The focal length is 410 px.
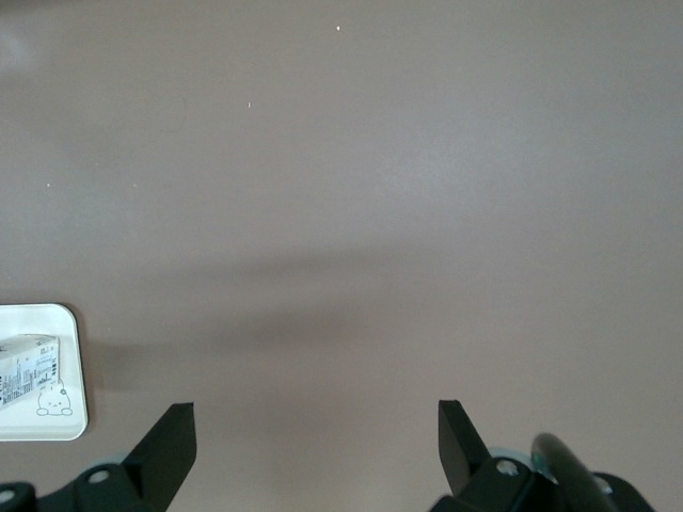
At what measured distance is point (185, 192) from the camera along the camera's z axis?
0.59 meters

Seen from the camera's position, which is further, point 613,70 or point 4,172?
point 4,172

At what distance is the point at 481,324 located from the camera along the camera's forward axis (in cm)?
57.7

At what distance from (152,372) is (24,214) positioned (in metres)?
0.31

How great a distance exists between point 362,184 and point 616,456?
0.53m

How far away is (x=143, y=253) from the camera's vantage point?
607 mm

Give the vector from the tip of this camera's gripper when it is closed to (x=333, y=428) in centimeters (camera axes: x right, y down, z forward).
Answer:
(-0.5, 19.5, 45.1)

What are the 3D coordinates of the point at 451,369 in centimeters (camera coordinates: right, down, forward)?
(15.4, 16.0, 58.8)

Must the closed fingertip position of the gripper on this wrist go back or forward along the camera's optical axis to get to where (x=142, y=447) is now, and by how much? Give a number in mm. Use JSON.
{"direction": "back", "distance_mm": 46}

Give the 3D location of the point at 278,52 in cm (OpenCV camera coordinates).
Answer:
(-9.0, -27.8, 55.7)

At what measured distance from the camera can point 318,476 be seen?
0.63 meters

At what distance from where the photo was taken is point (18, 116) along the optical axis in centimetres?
59.9

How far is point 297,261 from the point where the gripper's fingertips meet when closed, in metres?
0.43

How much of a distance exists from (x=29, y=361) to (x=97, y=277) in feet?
0.47

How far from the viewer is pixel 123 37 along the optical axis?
572 mm

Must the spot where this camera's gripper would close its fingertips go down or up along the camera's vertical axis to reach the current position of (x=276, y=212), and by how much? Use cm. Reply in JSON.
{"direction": "up", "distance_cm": 12.3}

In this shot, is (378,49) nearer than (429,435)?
Yes

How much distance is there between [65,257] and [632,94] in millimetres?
823

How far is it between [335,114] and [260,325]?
1.041ft

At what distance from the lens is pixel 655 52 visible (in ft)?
1.70

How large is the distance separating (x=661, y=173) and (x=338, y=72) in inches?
17.48

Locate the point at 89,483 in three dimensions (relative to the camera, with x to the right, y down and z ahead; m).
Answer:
(-0.062, 0.055, 0.100)

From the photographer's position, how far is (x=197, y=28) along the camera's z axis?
0.56m

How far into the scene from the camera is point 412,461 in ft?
2.00

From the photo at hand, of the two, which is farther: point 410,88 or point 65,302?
point 65,302
